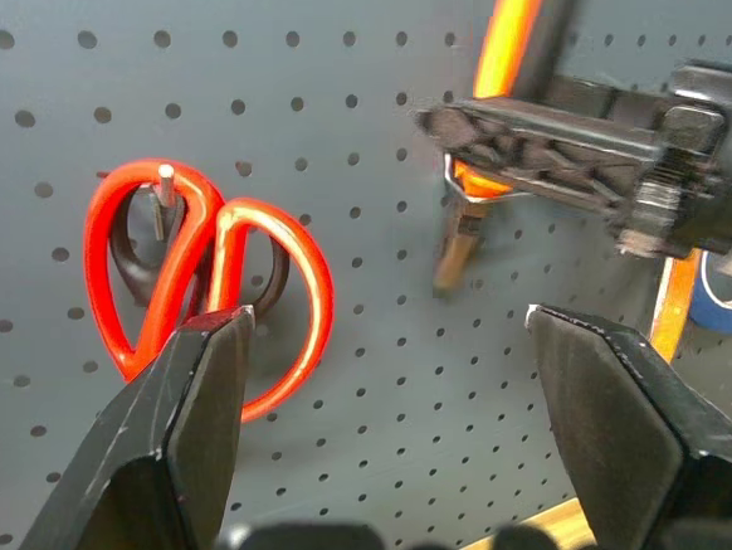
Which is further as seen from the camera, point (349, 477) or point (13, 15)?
point (349, 477)

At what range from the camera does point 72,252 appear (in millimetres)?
179

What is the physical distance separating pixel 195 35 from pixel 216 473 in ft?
0.51

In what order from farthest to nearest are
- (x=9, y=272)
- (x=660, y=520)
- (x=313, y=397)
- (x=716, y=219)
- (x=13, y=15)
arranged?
1. (x=313, y=397)
2. (x=9, y=272)
3. (x=13, y=15)
4. (x=716, y=219)
5. (x=660, y=520)

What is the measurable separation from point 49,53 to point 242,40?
0.06m

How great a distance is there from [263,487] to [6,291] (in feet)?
0.50

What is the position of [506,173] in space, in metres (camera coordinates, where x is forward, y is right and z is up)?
(0.177, 0.049, 0.036)

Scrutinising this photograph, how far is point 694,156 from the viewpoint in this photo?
128 millimetres

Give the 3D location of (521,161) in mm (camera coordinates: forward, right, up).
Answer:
(162, 50, 37)

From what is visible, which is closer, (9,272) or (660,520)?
(660,520)

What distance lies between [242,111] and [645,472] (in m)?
0.17

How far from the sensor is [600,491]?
0.260 feet

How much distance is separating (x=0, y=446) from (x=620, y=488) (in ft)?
0.73

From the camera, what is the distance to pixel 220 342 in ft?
0.27

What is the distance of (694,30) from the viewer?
0.27 meters

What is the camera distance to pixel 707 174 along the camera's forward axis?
0.13 metres

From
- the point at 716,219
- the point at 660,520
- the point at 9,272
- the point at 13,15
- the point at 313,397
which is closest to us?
the point at 660,520

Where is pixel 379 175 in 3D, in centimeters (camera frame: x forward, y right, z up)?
(22.0, 0.6, 4.4)

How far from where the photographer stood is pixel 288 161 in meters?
0.20

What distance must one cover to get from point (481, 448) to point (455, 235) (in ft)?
0.51

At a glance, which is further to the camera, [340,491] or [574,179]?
[340,491]

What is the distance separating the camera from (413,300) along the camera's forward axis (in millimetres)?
252

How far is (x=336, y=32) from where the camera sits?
0.19 metres
